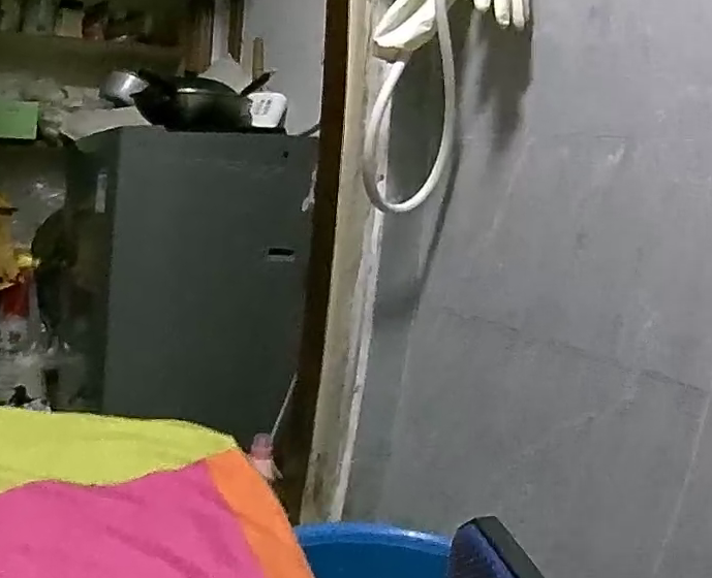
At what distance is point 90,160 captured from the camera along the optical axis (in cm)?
136.8

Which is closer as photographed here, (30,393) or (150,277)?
(150,277)

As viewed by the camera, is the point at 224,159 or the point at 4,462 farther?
the point at 224,159

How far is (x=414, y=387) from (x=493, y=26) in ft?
2.094

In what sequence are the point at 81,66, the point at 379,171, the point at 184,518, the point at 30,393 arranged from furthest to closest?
the point at 81,66 > the point at 30,393 > the point at 379,171 > the point at 184,518

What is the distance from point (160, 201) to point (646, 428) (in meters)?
0.995

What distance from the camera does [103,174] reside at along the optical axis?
1268 millimetres

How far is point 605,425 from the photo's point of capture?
2.570 ft

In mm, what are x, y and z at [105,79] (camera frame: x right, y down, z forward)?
(-825, -744, 1991)

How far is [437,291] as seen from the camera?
3.607ft

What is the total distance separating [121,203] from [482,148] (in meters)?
0.705

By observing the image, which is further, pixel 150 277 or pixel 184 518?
pixel 150 277

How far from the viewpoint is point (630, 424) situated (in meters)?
0.748

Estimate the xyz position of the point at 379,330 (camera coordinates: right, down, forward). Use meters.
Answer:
(0.043, 0.073, 1.131)

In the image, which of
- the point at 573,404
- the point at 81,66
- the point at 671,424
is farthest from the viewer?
the point at 81,66

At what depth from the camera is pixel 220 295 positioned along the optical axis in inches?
53.50

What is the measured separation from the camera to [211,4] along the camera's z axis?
205.8cm

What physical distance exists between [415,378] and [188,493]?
801mm

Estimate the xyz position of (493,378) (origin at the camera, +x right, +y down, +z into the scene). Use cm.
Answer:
(21.8, 13.3, 97.0)

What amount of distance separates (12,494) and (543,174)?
806mm

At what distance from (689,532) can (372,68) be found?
84.7 centimetres

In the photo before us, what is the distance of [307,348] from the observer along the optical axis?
119.6 centimetres

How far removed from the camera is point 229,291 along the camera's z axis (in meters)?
1.372
